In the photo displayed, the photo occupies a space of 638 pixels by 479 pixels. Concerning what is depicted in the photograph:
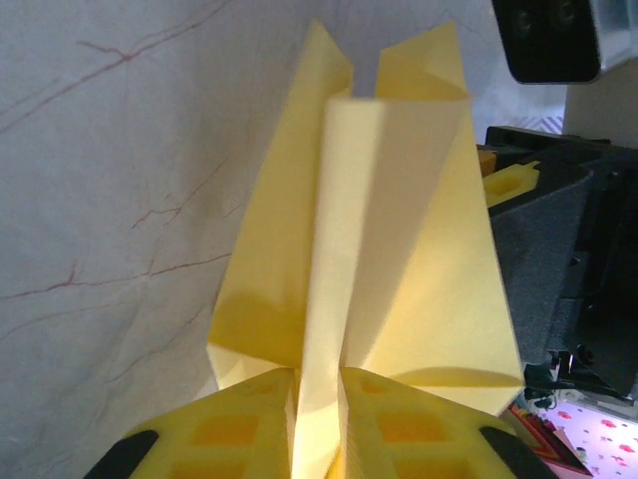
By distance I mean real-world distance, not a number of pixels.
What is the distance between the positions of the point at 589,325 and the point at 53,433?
0.475ft

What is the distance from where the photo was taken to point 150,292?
3.11 inches

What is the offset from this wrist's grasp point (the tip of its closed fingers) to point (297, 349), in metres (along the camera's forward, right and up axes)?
(0.000, -0.005, 0.009)

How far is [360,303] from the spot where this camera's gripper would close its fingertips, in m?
0.023

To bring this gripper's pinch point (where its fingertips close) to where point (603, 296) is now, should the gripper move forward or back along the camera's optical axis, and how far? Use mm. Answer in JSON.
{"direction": "forward", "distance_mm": 27}

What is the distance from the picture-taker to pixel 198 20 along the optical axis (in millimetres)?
78

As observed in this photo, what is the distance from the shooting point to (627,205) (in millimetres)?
109

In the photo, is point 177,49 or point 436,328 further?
point 436,328

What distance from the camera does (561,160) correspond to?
11.2 cm

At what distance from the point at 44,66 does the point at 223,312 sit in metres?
0.060

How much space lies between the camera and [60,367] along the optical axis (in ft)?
0.220

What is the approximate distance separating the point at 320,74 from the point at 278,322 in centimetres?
6.7

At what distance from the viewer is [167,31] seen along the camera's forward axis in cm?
7.3

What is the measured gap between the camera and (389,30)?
0.467 feet

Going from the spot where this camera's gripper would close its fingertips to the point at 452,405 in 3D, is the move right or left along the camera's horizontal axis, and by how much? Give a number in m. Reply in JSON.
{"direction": "right", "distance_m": 0.024}

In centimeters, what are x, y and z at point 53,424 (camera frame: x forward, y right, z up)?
(6.8, -4.5, -3.2)

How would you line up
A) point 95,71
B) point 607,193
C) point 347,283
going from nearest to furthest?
point 95,71
point 347,283
point 607,193

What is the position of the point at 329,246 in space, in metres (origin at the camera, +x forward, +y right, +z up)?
(0.085, 0.003, -0.001)

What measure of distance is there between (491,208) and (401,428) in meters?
0.062

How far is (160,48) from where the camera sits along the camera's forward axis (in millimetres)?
72

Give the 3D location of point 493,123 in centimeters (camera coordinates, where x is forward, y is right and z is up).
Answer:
(30.4, 14.1, 9.2)

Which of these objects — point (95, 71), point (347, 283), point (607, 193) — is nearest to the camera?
point (95, 71)

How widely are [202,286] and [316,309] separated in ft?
0.088

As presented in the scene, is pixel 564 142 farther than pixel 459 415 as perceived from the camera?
Yes

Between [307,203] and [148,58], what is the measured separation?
1.71 inches

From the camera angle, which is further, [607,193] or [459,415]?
[607,193]

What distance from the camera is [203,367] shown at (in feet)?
0.311
